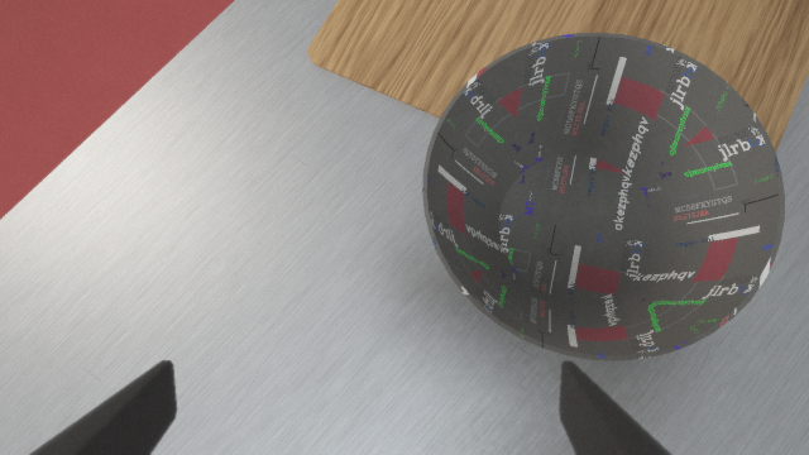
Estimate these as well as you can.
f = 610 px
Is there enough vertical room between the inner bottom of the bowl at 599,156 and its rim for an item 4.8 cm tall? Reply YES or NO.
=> YES
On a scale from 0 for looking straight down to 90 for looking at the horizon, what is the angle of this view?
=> Around 19°
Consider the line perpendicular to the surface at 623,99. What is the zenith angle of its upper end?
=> Around 59°
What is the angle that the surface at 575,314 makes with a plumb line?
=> Around 34°
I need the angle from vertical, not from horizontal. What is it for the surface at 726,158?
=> Around 29°
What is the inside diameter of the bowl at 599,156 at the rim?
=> Around 17.4 cm
